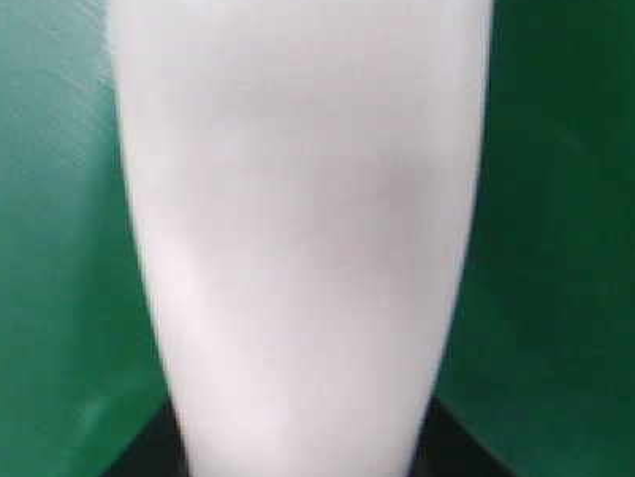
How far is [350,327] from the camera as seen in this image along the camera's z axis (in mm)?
80

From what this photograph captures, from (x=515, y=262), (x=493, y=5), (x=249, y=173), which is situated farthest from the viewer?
(x=515, y=262)

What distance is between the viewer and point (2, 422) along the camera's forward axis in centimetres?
18.5

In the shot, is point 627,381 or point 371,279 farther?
point 627,381

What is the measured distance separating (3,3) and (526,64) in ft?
0.30

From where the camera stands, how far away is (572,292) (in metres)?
0.15

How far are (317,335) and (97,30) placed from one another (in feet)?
0.25

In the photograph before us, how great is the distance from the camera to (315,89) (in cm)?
7.3

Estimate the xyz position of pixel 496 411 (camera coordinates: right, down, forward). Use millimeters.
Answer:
(42, 41, 189)

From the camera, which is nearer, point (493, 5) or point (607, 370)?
point (493, 5)

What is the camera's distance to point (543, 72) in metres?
0.13

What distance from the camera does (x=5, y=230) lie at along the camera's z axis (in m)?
0.16

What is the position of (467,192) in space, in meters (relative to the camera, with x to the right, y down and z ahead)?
(0.017, -0.005, 0.090)

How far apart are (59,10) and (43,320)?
0.228 feet

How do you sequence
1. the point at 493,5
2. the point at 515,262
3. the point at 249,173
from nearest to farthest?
the point at 249,173
the point at 493,5
the point at 515,262

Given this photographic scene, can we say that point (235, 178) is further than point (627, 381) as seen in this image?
No

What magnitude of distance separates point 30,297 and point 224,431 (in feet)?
0.32

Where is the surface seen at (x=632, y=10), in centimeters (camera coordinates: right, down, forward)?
(5.0, -3.6, 12.6)

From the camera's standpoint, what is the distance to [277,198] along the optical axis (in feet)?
0.25

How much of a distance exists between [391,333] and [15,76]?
0.10 meters

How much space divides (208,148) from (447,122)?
0.03m

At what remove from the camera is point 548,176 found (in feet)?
0.45

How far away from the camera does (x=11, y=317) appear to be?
16.9 centimetres
